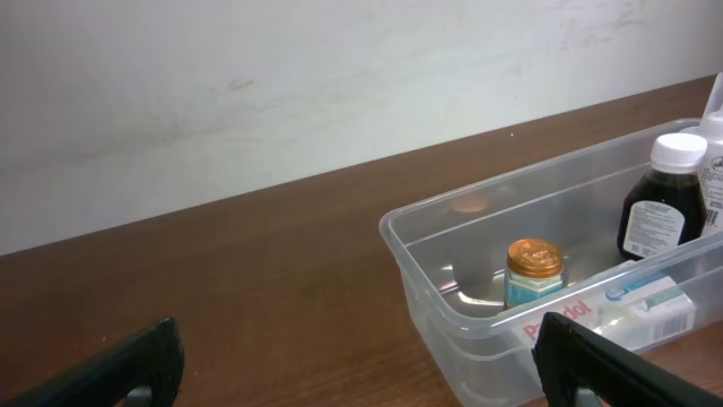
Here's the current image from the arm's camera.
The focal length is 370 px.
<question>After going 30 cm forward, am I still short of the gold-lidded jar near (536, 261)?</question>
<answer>no</answer>
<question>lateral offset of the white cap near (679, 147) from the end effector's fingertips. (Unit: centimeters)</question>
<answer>23.3 cm right, more or less.</answer>
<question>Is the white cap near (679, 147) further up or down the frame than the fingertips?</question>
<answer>The white cap near (679, 147) is further up in the frame.</answer>
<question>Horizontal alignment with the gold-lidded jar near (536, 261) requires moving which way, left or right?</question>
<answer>I'm going with right.</answer>
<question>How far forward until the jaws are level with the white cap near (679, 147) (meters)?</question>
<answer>Approx. 0.188 m.</answer>
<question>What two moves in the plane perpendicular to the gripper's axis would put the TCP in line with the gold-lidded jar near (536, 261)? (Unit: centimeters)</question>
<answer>Shift 13.3 cm right and 9.0 cm down.</answer>
